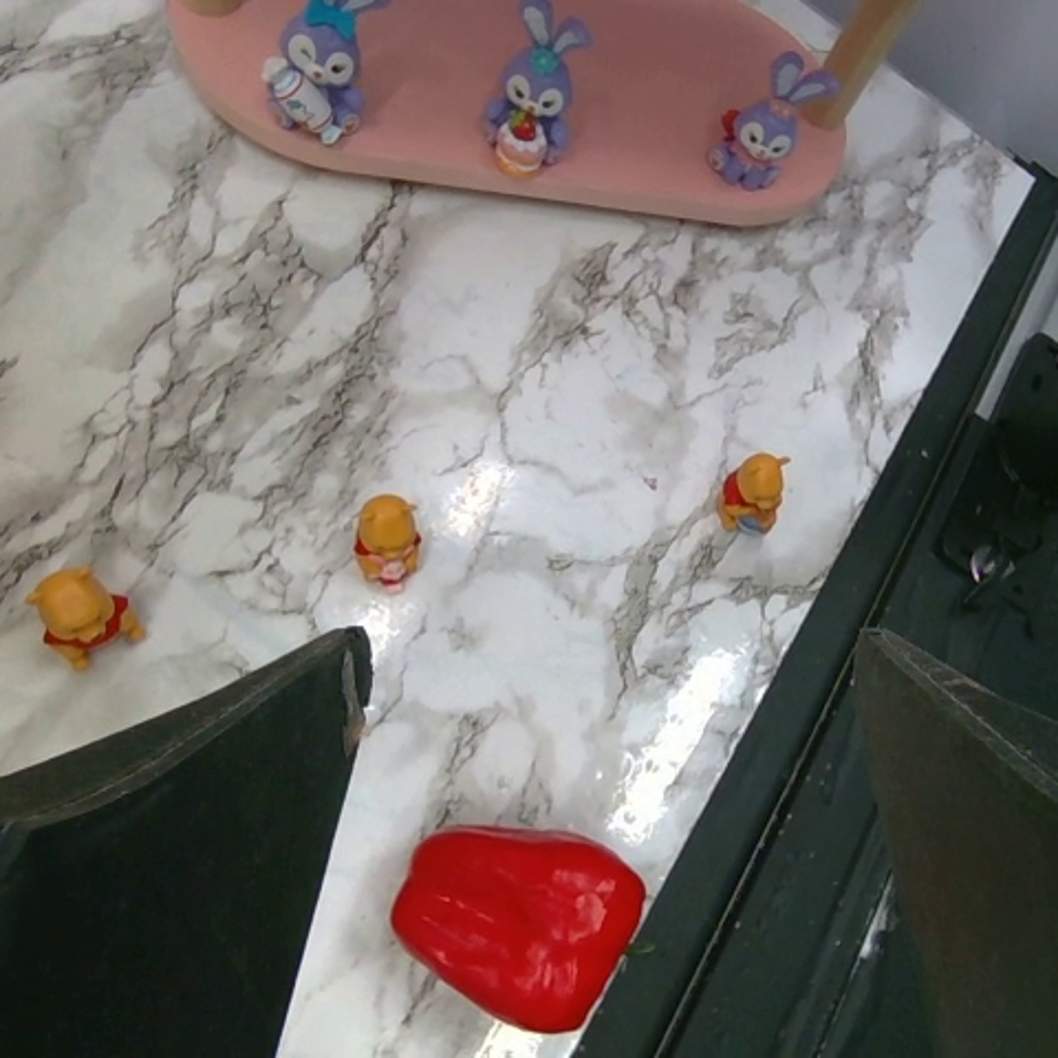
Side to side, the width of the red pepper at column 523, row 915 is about 85 millimetres.
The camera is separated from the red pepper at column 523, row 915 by 314 millimetres.
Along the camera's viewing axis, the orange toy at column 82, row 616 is 321 millimetres out.
